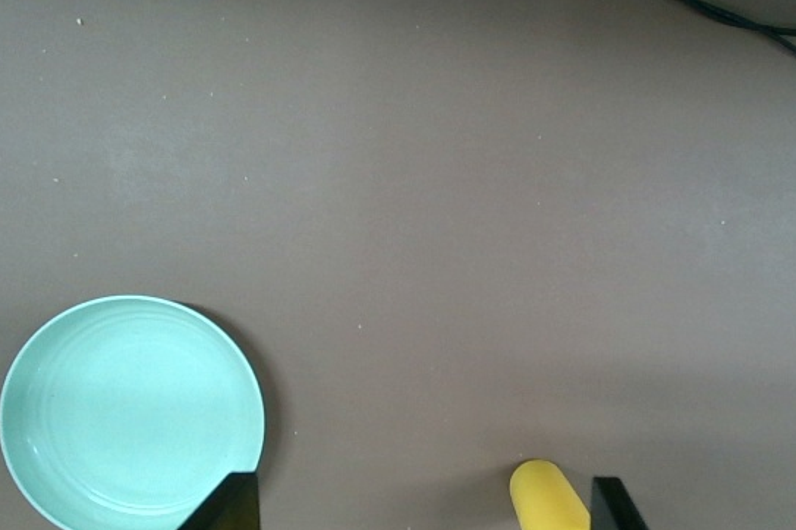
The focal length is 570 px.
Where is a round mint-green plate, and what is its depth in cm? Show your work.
Pixel: (132, 407)
Opposite edges: (24, 494), (226, 336)
Apparent size = √((226 − 24)² + (494 − 336)²) = 256 px
True size ≈ 19.5 cm
Depth = focal length × true size / apparent size = 570 × 19.5 / 256 = 43.4 cm
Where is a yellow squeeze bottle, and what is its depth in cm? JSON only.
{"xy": [553, 514], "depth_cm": 37.9}
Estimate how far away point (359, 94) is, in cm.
45.8
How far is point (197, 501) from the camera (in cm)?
45.7
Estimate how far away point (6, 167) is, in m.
0.445
